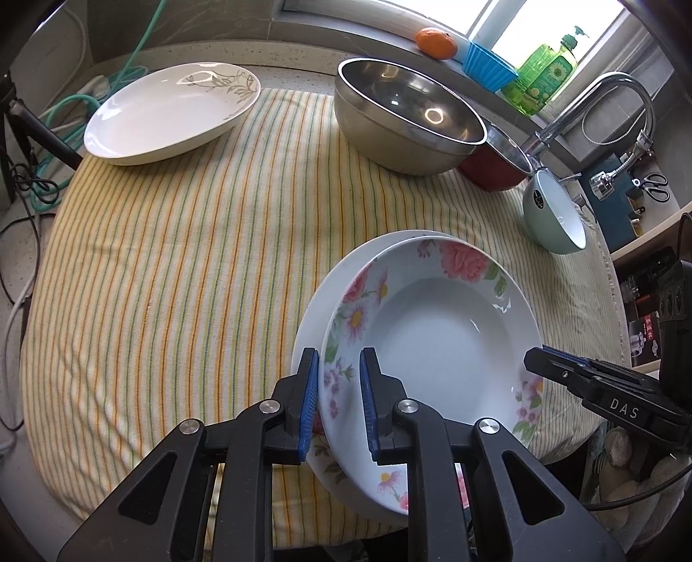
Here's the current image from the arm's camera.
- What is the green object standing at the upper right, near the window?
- It is a green bottle with a pump top.
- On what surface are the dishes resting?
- A striped cloth
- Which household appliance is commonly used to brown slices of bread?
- A toaster
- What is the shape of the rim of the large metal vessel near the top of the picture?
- The rim of the vessel is round.
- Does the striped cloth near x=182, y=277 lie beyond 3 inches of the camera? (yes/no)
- Yes
